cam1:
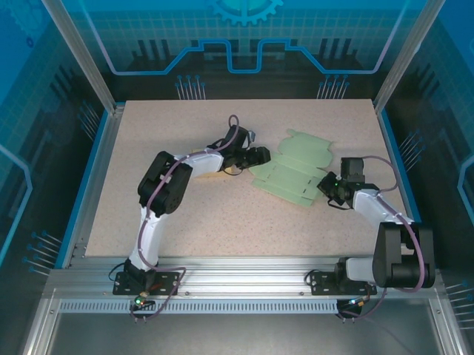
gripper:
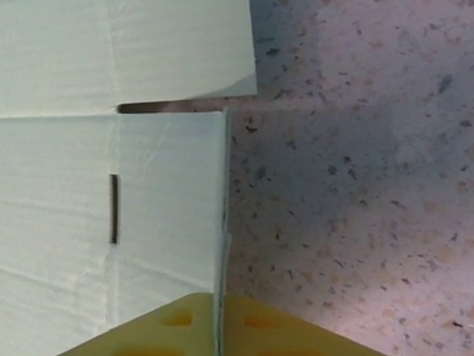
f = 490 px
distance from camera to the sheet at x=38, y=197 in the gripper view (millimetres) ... 172
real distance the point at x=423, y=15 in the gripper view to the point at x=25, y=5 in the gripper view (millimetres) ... 130
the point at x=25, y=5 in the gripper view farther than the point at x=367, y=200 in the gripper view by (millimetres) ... 35
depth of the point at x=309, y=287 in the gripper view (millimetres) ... 139
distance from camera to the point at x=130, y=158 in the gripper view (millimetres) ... 149
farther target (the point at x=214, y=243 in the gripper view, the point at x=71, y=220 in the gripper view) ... point at x=71, y=220 in the gripper view
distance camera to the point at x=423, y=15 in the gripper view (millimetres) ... 116
